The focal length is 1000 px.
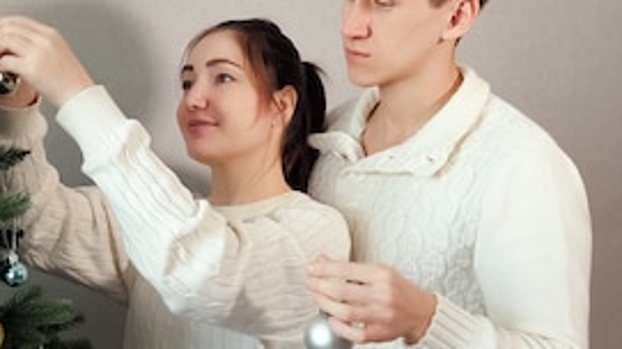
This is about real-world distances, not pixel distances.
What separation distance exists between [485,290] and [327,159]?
1.07ft

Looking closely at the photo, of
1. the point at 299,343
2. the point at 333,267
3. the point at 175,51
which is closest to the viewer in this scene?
the point at 333,267

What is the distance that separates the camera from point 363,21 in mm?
1327

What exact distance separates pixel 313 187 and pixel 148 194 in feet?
1.38

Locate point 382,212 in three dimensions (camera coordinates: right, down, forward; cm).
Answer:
(9, 5, 134)

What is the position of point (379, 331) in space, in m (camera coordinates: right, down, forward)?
(0.07, 0.16, 1.03)

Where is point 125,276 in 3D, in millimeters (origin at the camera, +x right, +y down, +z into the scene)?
(-256, 141, 1362)

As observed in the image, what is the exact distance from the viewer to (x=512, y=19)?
6.17ft

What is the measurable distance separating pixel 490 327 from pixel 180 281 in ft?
1.13

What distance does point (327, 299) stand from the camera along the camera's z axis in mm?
1015

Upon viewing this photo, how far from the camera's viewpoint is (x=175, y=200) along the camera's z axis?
3.57ft

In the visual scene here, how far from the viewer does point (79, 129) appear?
1112mm

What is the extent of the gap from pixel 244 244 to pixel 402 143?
331mm

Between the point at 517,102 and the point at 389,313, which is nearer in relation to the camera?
the point at 389,313

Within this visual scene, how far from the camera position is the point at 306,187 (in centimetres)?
147

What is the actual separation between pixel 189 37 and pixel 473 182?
59 cm

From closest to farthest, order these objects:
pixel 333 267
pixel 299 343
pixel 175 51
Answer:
1. pixel 333 267
2. pixel 299 343
3. pixel 175 51

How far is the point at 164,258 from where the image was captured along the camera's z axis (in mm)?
1075

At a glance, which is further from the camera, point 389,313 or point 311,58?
point 311,58

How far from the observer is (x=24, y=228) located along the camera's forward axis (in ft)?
4.01

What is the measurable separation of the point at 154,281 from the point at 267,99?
0.38 m

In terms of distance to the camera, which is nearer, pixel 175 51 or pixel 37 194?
pixel 37 194

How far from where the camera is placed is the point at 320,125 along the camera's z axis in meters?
1.53
